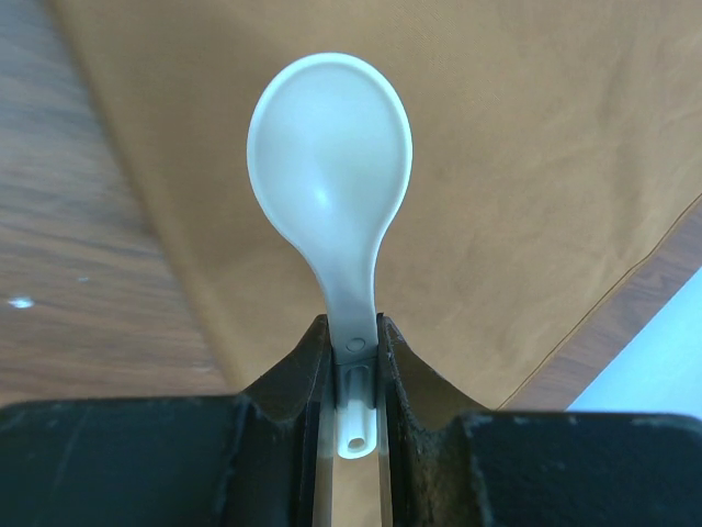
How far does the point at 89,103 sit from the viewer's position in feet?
0.40

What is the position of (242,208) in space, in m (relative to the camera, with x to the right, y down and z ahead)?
(-0.043, -0.023, 0.157)

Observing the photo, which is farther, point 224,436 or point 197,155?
point 197,155

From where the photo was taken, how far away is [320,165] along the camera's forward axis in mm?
94

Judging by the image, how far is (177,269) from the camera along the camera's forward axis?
0.16m

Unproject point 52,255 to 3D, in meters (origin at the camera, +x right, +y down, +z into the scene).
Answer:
(-0.102, -0.005, 0.142)

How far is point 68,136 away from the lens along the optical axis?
4.94 inches

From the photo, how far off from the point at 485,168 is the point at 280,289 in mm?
103

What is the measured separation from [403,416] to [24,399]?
17.6 cm

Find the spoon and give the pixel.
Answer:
(330, 165)

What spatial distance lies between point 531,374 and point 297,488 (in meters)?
0.28

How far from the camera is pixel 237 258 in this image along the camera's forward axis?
167 millimetres

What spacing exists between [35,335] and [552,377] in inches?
12.17

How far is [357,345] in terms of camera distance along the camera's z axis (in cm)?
11.4

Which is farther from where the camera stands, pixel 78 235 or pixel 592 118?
pixel 592 118

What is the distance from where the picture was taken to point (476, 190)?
0.630 feet

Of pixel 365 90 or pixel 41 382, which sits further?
pixel 41 382

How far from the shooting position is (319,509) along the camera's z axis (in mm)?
76
